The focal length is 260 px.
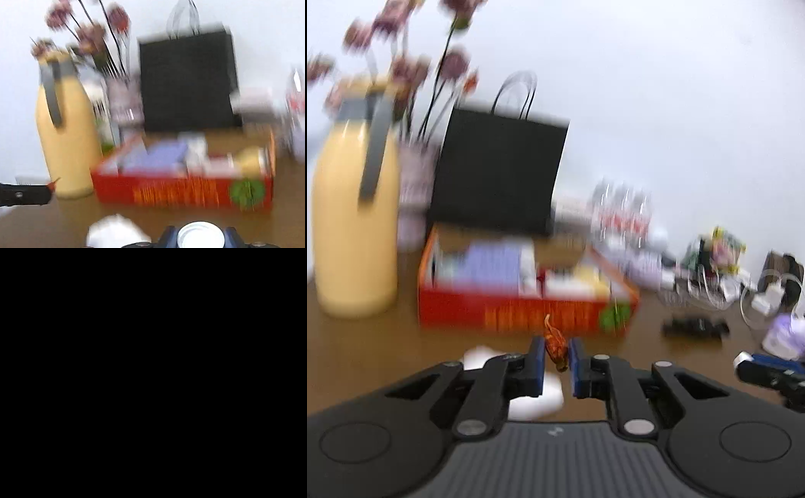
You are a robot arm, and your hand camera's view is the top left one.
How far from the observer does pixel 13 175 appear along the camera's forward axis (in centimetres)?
135.0

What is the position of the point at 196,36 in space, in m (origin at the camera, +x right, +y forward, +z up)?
(0.101, 0.620, 0.218)

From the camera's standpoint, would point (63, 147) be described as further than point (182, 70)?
No

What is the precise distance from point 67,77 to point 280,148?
0.523 meters

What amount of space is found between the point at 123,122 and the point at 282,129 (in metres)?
0.435

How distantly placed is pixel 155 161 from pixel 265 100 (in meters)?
0.273

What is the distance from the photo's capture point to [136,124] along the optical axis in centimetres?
76.1

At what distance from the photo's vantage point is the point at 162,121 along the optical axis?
71.7 cm

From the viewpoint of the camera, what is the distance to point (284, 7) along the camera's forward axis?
0.593 metres

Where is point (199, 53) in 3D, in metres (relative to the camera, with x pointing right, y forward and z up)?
(0.109, 0.626, 0.174)

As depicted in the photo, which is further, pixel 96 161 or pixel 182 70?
pixel 182 70

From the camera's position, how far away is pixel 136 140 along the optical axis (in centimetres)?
65.1

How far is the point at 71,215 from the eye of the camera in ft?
1.540

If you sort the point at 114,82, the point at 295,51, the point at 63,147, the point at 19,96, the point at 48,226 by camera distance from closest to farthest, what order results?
1. the point at 48,226
2. the point at 63,147
3. the point at 295,51
4. the point at 114,82
5. the point at 19,96

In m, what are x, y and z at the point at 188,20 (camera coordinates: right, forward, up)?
(0.093, 0.724, 0.304)

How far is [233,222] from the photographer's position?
0.354 m

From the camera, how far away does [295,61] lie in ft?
2.012

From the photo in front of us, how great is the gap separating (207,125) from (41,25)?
0.825 meters

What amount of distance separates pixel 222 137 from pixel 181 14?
0.395 m

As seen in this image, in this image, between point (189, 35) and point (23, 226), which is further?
point (189, 35)

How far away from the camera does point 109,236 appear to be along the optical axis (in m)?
0.362

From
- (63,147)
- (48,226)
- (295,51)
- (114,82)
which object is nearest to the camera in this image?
(48,226)

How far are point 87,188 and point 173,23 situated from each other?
517mm
